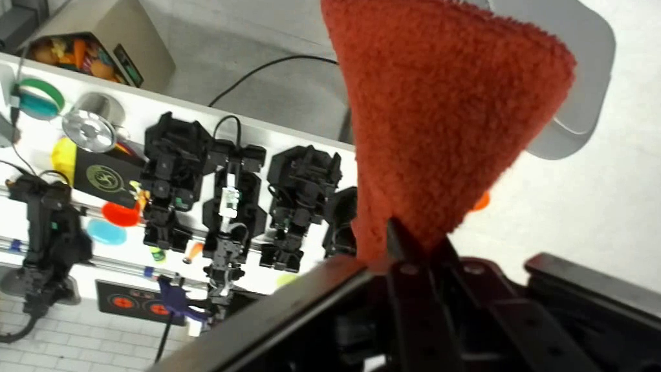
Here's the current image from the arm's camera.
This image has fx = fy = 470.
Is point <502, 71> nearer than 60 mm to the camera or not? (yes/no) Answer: No
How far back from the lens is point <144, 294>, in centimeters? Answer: I'd say 140.9 cm.
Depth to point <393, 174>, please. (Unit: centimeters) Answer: I'd estimate 16.0 cm.
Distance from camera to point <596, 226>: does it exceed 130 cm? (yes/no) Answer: Yes
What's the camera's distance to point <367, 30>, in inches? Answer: Maybe 6.2 in.
